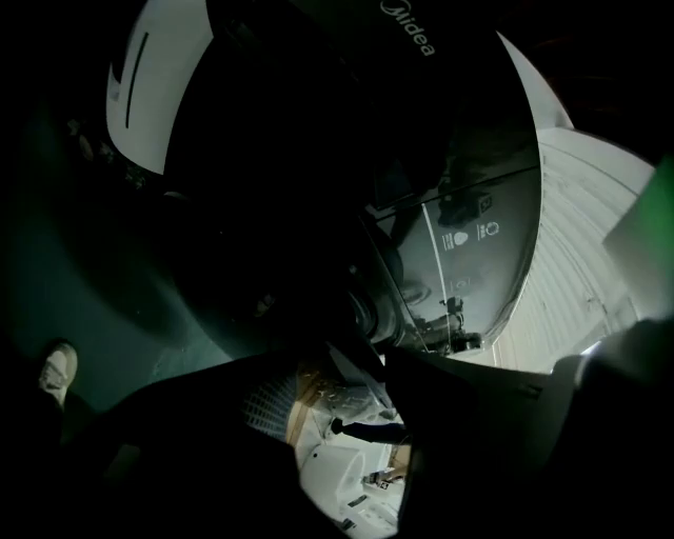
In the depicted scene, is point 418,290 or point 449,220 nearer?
point 449,220

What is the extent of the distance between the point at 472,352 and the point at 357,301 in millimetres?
215

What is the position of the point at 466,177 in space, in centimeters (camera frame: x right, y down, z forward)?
(7.5, -5.5, 7.0)

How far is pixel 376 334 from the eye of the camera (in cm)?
24.5

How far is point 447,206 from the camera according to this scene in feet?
0.28

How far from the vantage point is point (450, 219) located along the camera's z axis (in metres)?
0.09

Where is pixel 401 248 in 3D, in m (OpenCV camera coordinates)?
(0.049, -0.018, 0.118)

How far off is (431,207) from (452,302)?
10.9 centimetres

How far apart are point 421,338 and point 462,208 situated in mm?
199

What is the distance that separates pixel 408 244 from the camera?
11.4 cm

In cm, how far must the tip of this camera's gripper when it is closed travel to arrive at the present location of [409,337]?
15.6

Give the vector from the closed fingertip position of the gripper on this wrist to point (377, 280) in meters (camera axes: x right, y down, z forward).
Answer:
(0.030, -0.045, 0.041)

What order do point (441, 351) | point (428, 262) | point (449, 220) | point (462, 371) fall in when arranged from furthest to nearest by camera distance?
point (441, 351), point (428, 262), point (449, 220), point (462, 371)

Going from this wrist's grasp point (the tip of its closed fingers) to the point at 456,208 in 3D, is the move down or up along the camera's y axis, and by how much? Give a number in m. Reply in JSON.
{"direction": "up", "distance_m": 0.094}

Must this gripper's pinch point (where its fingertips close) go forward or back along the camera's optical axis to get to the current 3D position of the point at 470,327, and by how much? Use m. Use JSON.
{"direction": "forward", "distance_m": 0.059}

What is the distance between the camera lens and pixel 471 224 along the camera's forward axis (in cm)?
8.8

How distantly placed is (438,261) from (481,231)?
4.0 centimetres

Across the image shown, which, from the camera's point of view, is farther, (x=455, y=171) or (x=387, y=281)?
(x=387, y=281)

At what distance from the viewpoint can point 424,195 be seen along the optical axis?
0.282 feet

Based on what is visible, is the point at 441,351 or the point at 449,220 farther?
the point at 441,351

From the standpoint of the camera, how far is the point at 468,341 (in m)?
0.20

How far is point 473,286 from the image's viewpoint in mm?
123

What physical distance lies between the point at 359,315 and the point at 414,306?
75 mm

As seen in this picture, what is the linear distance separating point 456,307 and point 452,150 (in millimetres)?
152

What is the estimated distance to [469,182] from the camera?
0.234 feet

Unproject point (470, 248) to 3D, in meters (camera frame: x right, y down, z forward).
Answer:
(0.100, -0.017, 0.100)

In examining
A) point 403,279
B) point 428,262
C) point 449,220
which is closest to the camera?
point 449,220
